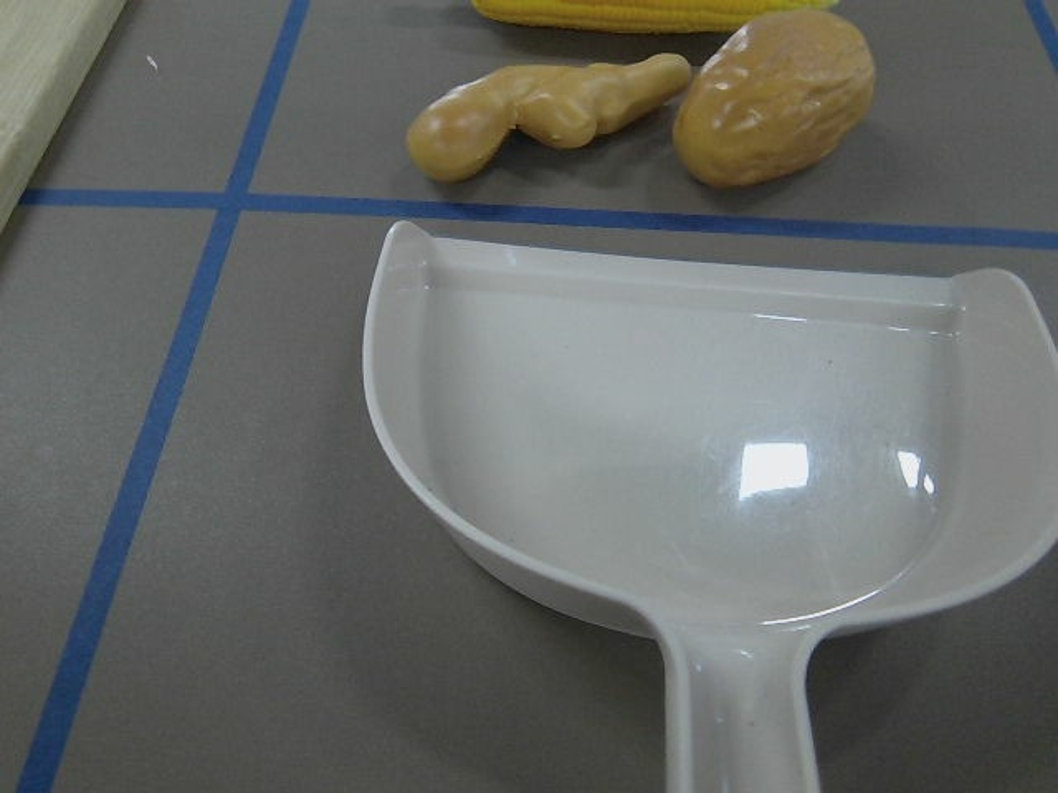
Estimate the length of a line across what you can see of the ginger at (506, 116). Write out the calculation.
Physical size: about 13.3 cm
Edge pixels: (406, 145), (688, 65)
Size in pixels = sqrt((688 - 406)^2 + (145 - 65)^2) = 293 px
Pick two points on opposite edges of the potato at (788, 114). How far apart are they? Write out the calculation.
Physical size: about 6.4 cm
Edge pixels: (721, 47), (827, 153)
Size in pixels = sqrt((827 - 721)^2 + (153 - 47)^2) = 150 px
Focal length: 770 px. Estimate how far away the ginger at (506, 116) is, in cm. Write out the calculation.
Distance = focal length * physical size / size in pixels = 770 * 13.3 / 293 = 35.0 cm
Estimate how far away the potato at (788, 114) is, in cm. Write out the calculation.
Distance = focal length * physical size / size in pixels = 770 * 6.4 / 150 = 32.9 cm
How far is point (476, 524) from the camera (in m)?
0.26
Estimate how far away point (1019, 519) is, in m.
0.23
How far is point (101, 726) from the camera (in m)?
0.23
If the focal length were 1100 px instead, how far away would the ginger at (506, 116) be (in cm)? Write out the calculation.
Distance = focal length * physical size / size in pixels = 1100 * 13.3 / 293 = 49.9 cm
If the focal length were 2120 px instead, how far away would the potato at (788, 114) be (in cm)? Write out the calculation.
Distance = focal length * physical size / size in pixels = 2120 * 6.4 / 150 = 90.5 cm
